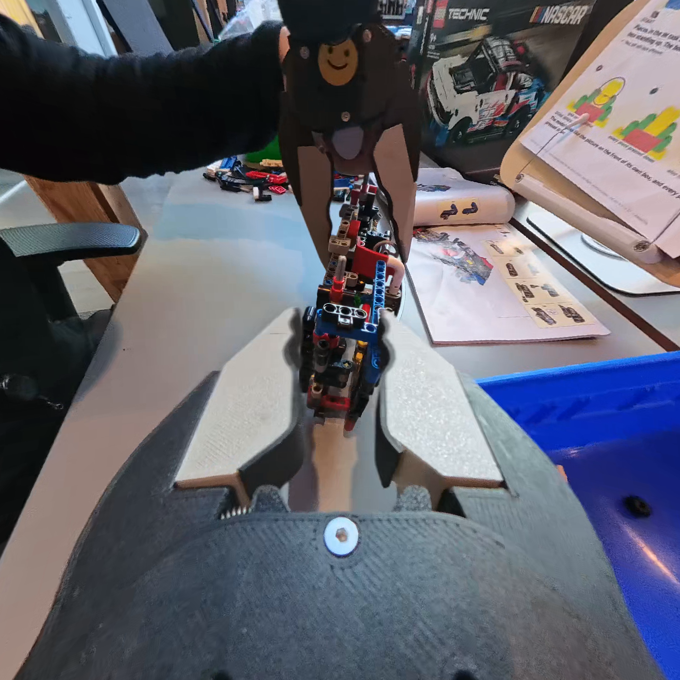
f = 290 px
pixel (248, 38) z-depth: 9.4 inches
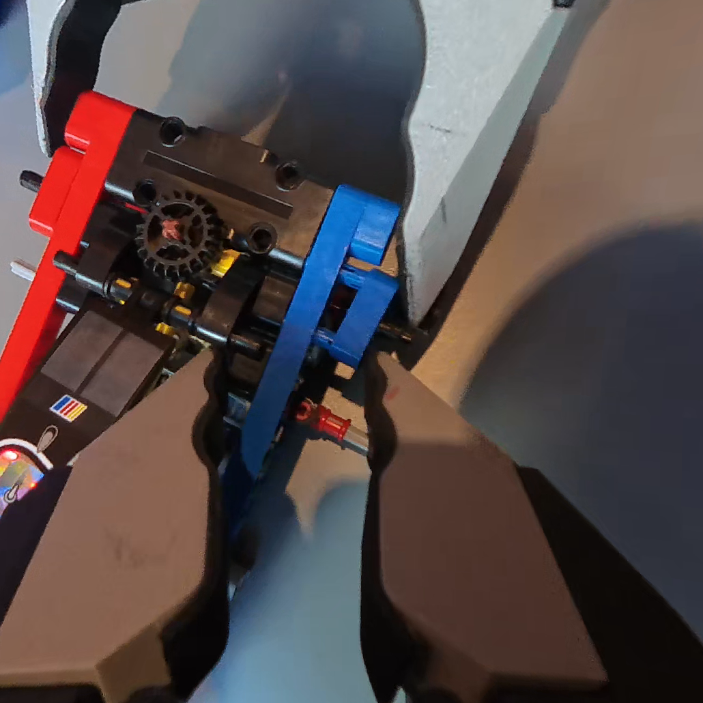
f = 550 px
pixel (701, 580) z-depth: 6.3 inches
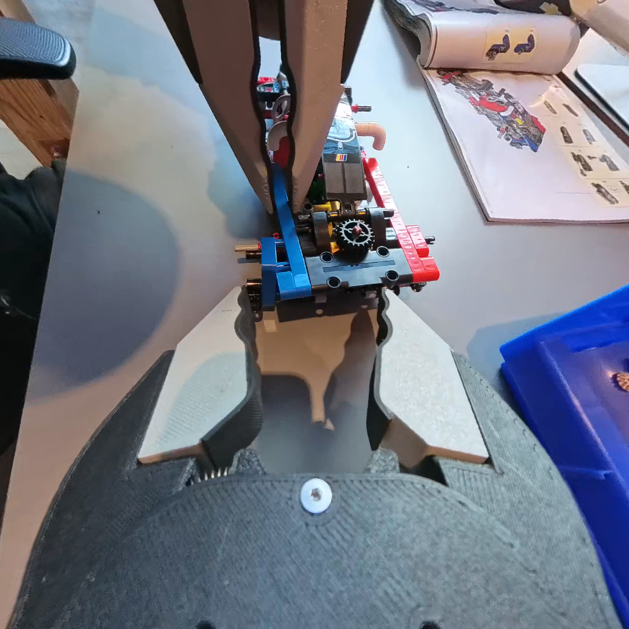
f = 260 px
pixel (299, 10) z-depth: 4.0 inches
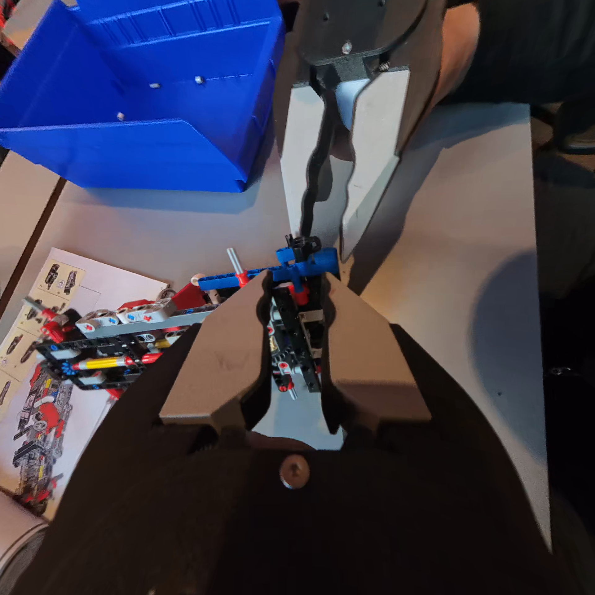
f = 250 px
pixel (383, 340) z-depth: 3.4 inches
